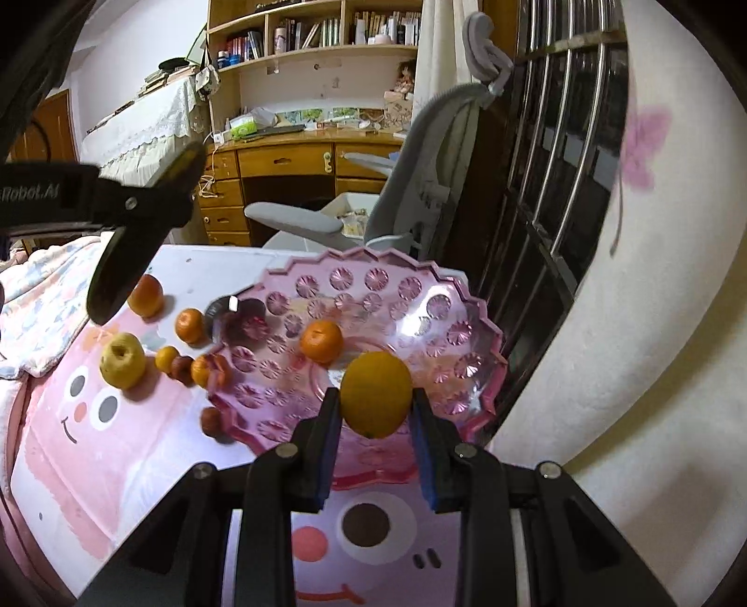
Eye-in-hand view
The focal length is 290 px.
**Find the true width of the yellow fruit at [377, 382]. In inches, please. Leave out the unit.**
1.1

**What's the depth to the yellow fruit at [377, 382]? In inches, please. Leave out the unit.**
4.2

**The yellow apple at [128, 346] is how far from the camera? In inches, please. Leave out the unit.**
10.0

**Estimate the camera's range to the pink scalloped plate at [398, 304]. In inches, please. Leave out the unit.**
13.5

